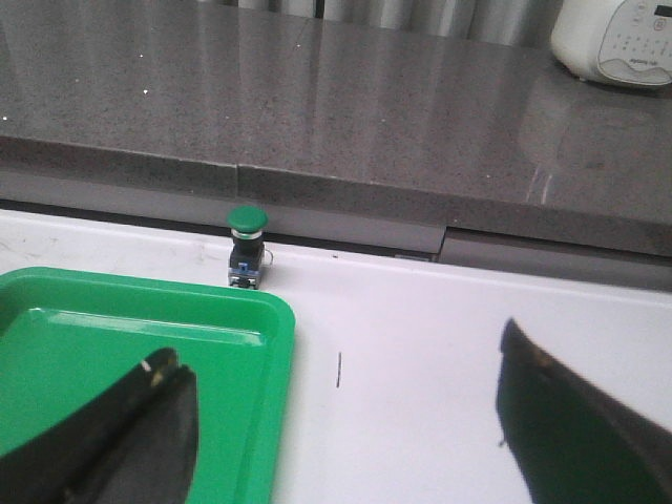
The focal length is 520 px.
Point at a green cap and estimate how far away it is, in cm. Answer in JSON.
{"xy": [246, 219], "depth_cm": 48.1}
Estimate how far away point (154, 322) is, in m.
0.463
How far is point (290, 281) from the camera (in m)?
0.529
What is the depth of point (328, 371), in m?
0.443
